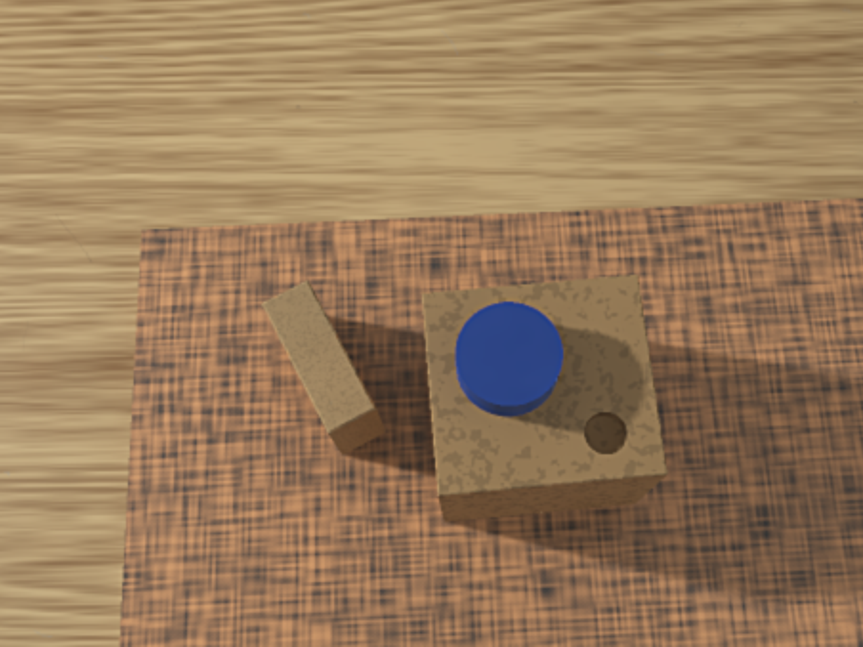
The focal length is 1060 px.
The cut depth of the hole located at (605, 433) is 0.7 centimeters.
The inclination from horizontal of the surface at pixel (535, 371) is 0 deg.
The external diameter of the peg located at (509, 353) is 3.4 centimeters.
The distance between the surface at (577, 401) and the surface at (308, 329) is 10.3 centimeters.
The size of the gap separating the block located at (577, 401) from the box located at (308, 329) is 2.0 centimeters.
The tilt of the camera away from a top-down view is 17 deg.
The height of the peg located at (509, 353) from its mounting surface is 1.6 centimeters.
